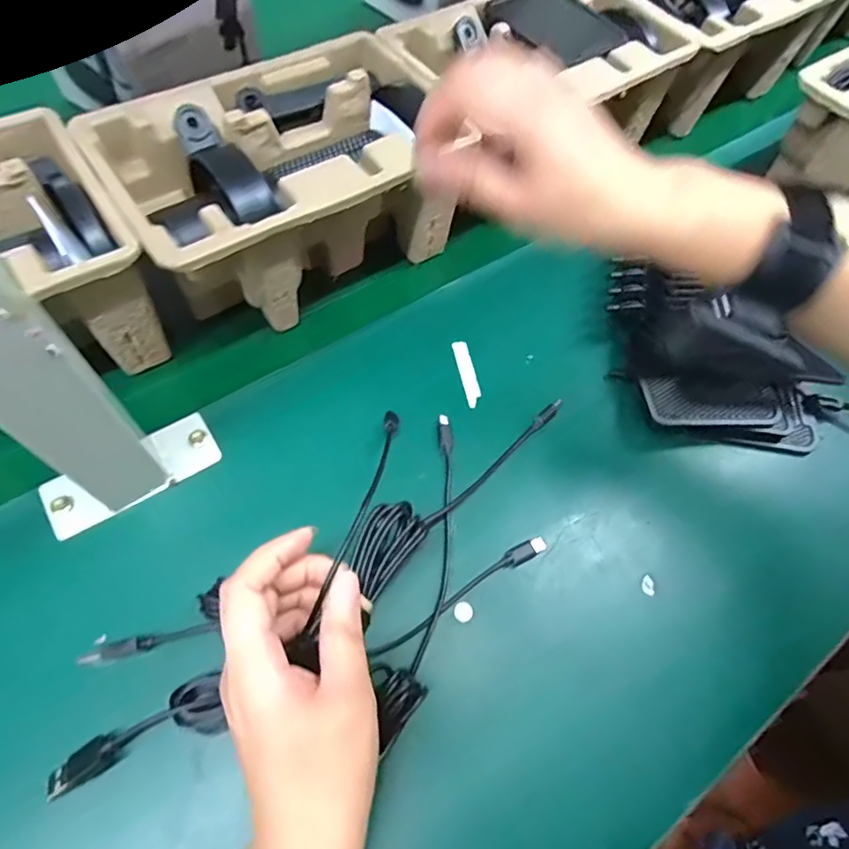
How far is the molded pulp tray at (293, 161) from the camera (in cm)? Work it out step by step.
Opposite edges: (97, 176), (423, 81)
True size ≈ 24.6 cm
Apparent size = √((423 - 97)² + (176 - 81)²) = 340 px
Focal length ≈ 540 px
Depth = focal length × true size / apparent size = 540 × 24.6 / 340 = 39.1 cm
